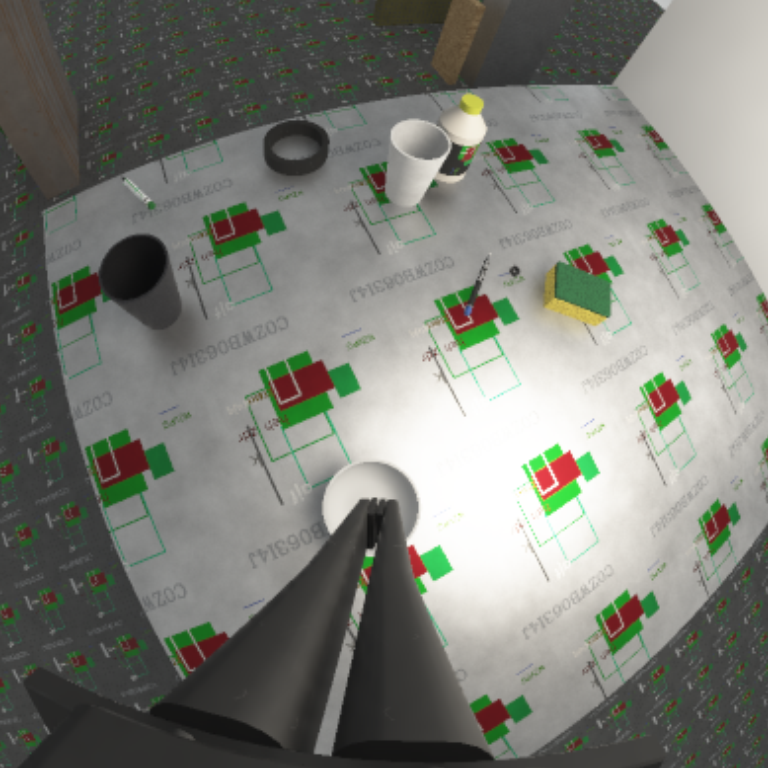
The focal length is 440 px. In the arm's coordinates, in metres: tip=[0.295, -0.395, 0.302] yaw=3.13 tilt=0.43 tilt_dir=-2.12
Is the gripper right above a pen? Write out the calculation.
Pen: at (476, 287)
Going straight down, the gripper lands at: (336, 505)
Gap right in the picture ≈ 0.159 m
Gap up in the picture ≈ 0.274 m
Picture right, in the arm's axes = (cos(yaw), sin(yaw)) = (cos(3.13), sin(3.13)) = (-1.000, 0.012)
Picture up, in the arm's axes = (-sin(yaw), cos(yaw)) = (-0.012, -1.000)
Move = gap right · picture right + gap up · picture up = 0.159 · (-1.000, 0.012) + 0.274 · (-0.012, -1.000) = (-0.162, -0.272) m
New position = tip + move = (0.295, -0.395) + (-0.162, -0.272) = (0.133, -0.667) m
Distance to move = √((-0.162)² + (-0.272)²) = 0.317 m
Lined up (within 0.02 m)? 0.317 ≥ 0.02, so no
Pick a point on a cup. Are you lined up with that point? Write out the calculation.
Cup: at (139, 275)
Going straight down, the gripper lands at: (336, 505)
Gap right in the picture ≈ -0.251 m
Gap up in the picture ≈ 0.227 m
Picture right, in the arm's axes = (cos(yaw), sin(yaw)) = (cos(3.13), sin(3.13)) = (-1.000, 0.012)
Picture up, in the arm's axes = (-sin(yaw), cos(yaw)) = (-0.012, -1.000)
Move = gap right · picture right + gap up · picture up = -0.251 · (-1.000, 0.012) + 0.227 · (-0.012, -1.000) = (0.248, -0.230) m
New position = tip + move = (0.295, -0.395) + (0.248, -0.230) = (0.543, -0.625) m
Distance to move = √(0.248² + (-0.230)²) = 0.338 m
Lined up (within 0.02 m)? 0.338 ≥ 0.02, so no
